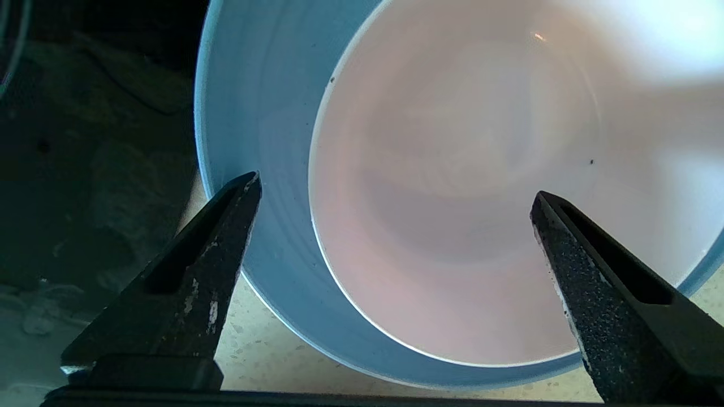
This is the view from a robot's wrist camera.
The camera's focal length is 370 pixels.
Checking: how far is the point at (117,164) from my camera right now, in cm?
12.5
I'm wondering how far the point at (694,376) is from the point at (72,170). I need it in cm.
17.0
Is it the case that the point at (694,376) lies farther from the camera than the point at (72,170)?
Nope
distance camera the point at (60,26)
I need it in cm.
10.9
